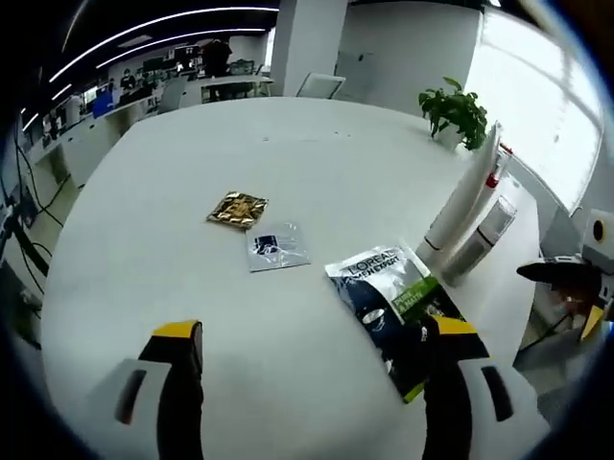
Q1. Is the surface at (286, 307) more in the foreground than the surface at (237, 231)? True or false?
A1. true

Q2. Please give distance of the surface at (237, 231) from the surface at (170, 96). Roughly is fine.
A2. 1942 mm

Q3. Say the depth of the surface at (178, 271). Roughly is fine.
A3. 174 mm

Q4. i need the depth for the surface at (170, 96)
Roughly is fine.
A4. 1185 mm

